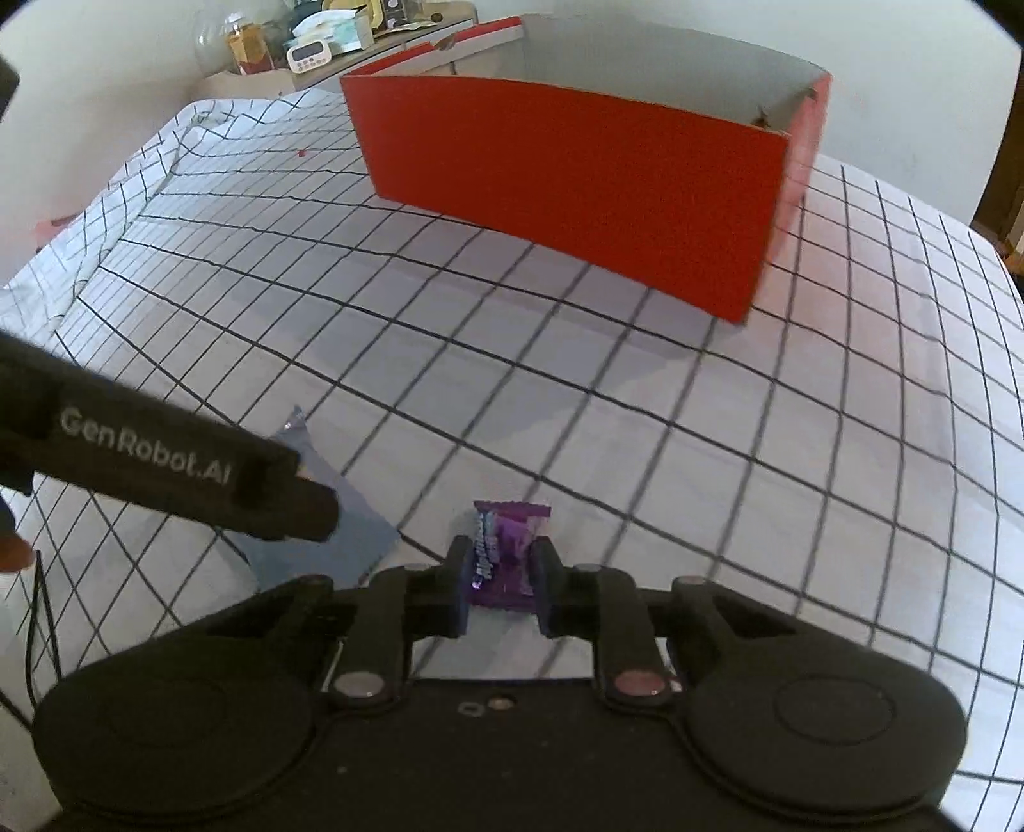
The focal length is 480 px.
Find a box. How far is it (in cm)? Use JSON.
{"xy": [648, 151], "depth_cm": 16.6}
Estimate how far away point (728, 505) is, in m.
0.169
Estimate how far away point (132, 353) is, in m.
0.277
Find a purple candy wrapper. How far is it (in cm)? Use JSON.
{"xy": [506, 527], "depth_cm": 14.1}
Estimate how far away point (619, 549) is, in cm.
16.7
